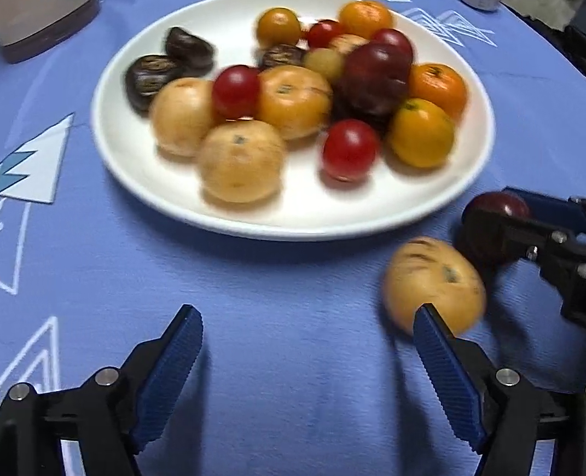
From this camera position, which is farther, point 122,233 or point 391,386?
point 122,233

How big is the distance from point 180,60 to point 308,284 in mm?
173

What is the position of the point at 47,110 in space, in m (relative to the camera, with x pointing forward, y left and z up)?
(0.220, 0.216, 0.107)

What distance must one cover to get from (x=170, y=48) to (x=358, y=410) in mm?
242

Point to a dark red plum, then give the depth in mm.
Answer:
(505, 207), 138 mm

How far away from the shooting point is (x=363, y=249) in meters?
0.17

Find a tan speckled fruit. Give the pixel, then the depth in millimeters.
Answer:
[434,280], 122 millimeters

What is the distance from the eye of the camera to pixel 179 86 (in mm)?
157

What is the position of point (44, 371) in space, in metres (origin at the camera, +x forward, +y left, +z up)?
(0.126, 0.127, -0.069)

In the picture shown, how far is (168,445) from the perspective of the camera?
0.386 ft

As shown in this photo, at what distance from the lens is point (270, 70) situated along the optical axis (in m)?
0.17

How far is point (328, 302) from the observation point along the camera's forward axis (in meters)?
0.15

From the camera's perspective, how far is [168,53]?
0.20 m

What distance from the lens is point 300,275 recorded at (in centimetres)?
15.9

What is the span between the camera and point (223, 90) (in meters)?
0.14

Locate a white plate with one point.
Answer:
(297, 226)

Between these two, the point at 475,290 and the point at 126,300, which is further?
the point at 126,300

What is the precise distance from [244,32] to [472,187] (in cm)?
22.1

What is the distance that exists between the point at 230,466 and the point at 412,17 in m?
0.43

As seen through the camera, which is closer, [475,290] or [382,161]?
[475,290]
